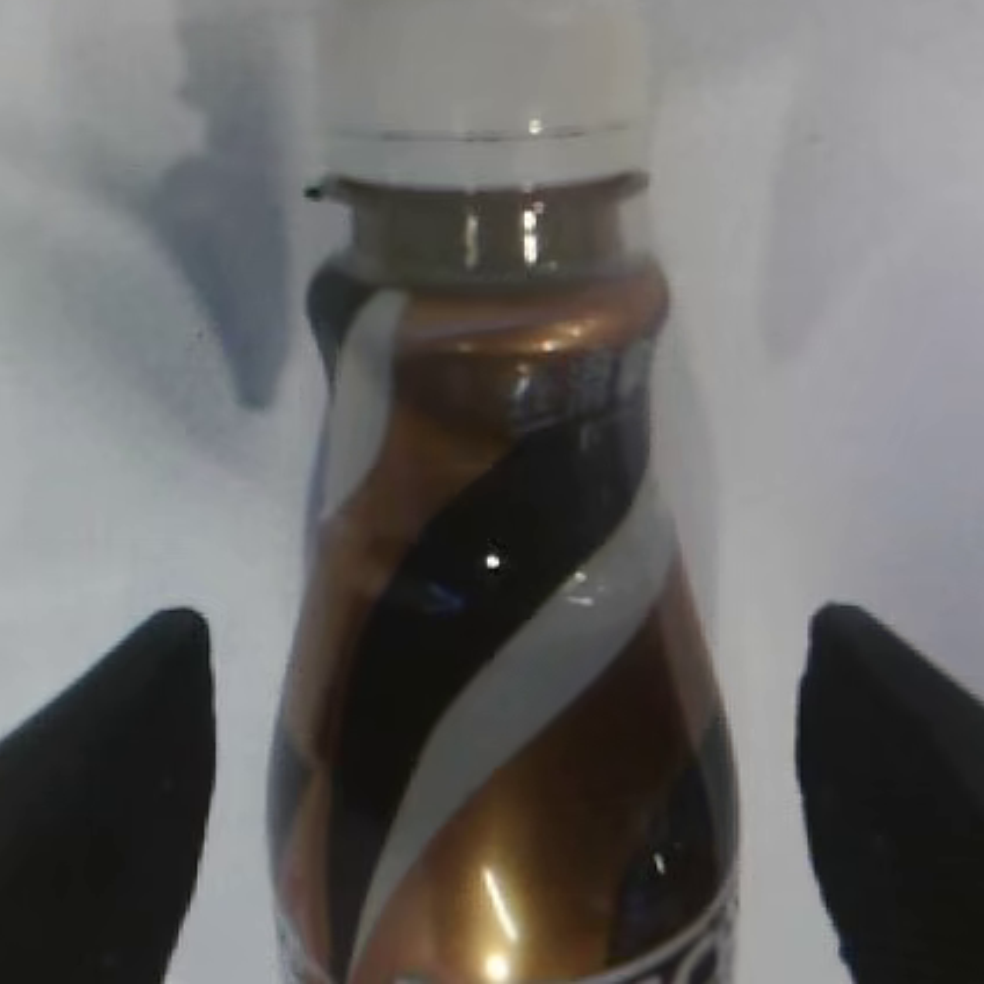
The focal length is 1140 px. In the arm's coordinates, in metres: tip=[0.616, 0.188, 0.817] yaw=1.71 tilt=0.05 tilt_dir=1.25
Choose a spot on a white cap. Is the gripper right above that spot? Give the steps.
White cap: pixel (458, 84)
Going straight down, the gripper lands at: (510, 690)
Error right in the picture ≈ -0.006 m
Error up in the picture ≈ 0.061 m
Picture right, in the arm's axes = (cos(yaw), sin(yaw)) = (cos(1.71), sin(1.71)) = (-0.139, 0.990)
Picture up, in the arm's axes = (-sin(yaw), cos(yaw)) = (-0.990, -0.139)
Move = error right × picture right + error up × picture up = -0.006 × (-0.139, 0.990) + 0.061 × (-0.990, -0.139) = (-0.060, -0.014) m
New position = tip + move = (0.616, 0.188) + (-0.060, -0.014) = (0.556, 0.174) m
Length of the move = √((-0.060)² + (-0.014)²) = 0.062 m
Lined up (within 0.02 m)? 0.062 ≥ 0.02, so no
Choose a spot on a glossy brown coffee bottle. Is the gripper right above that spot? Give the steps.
Glossy brown coffee bottle: pixel (504, 773)
Going straight down, the gripper lands at: (510, 690)
Error right in the picture ≈ 0.000 m
Error up in the picture ≈ -0.003 m
Picture right, in the arm's axes = (cos(yaw), sin(yaw)) = (cos(1.71), sin(1.71)) = (-0.139, 0.990)
Picture up, in the arm's axes = (-sin(yaw), cos(yaw)) = (-0.990, -0.139)
Move = error right × picture right + error up × picture up = 0.000 × (-0.139, 0.990) + (-0.003) × (-0.990, -0.139) = (0.003, 0.000) m
New position = tip + move = (0.616, 0.188) + (0.003, 0.000) = (0.619, 0.188) m
Length of the move = √(0.003² + 0.000²) = 0.003 m
Lined up (within 0.02 m)? 0.003 < 0.02, so yes
